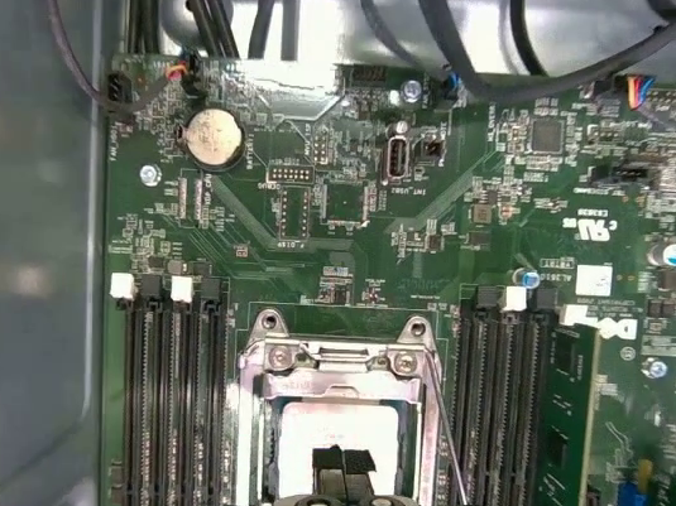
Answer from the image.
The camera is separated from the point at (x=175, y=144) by 18.6 centimetres.
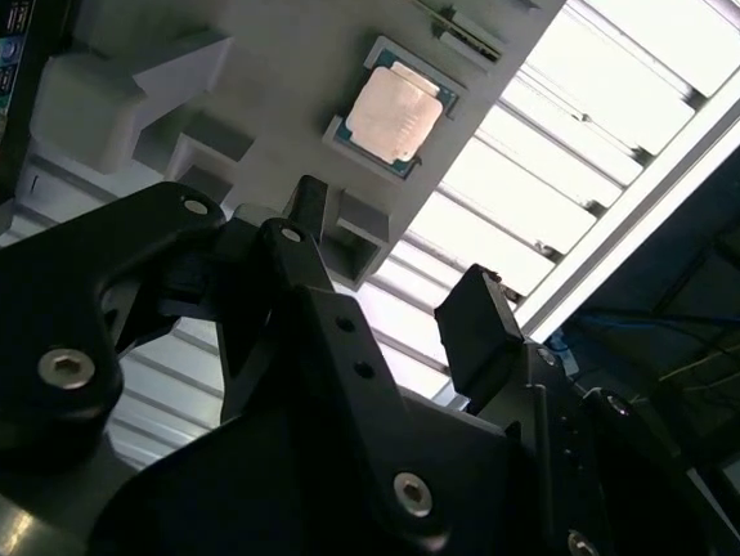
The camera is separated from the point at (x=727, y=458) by 123.7 centimetres.
